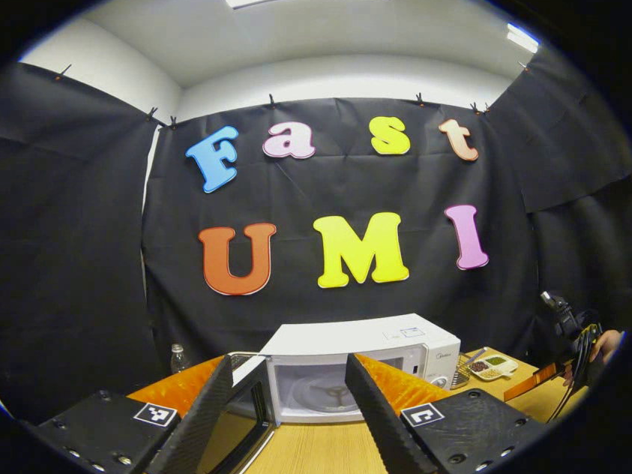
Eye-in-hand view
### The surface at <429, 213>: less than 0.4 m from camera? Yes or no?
No

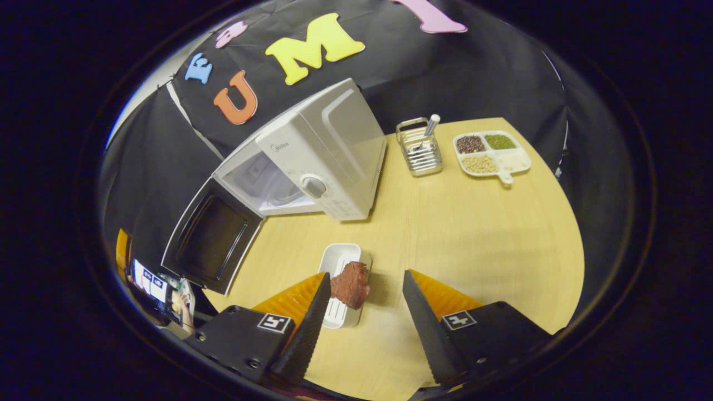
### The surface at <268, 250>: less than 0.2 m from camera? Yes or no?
No

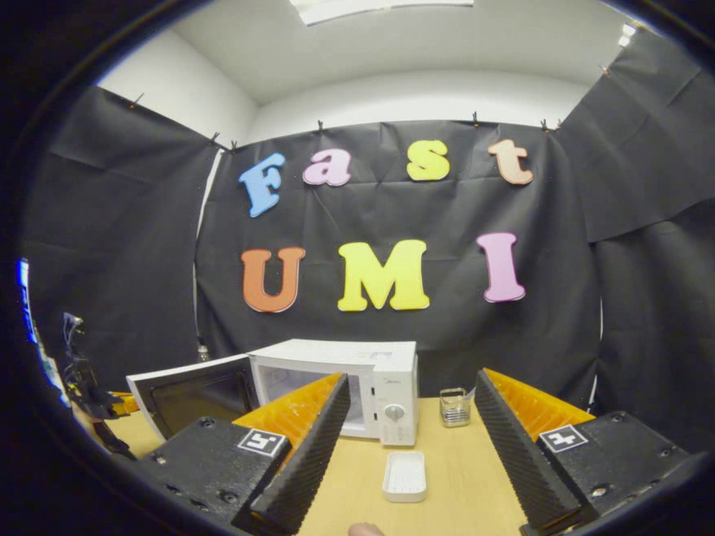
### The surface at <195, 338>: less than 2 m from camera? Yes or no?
Yes

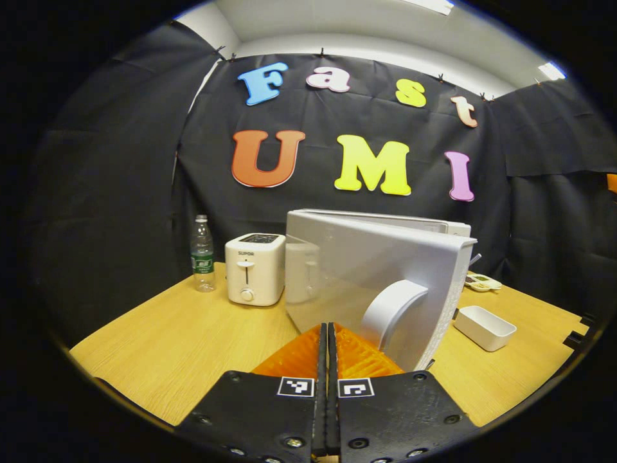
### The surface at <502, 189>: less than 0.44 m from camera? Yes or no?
No

